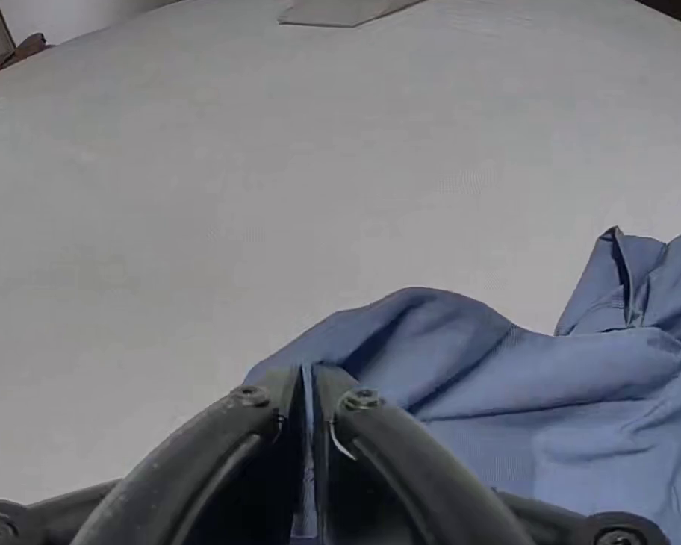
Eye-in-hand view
Which is closest to the camera between the spot at (x=34, y=113) and the spot at (x=515, y=265)?
the spot at (x=515, y=265)
If you measured from the camera, how much farther would the spot at (x=446, y=281) be than the spot at (x=565, y=390)?
8.0 centimeters
In this picture, how far from the camera is the spot at (x=522, y=176)?
32.0 centimeters
Can you tell me which is farther away, the spot at (x=76, y=289) or the spot at (x=108, y=29)?
the spot at (x=108, y=29)
How much distance lies between the spot at (x=522, y=176) and the spot at (x=565, y=390), point to point?
19.1 centimeters
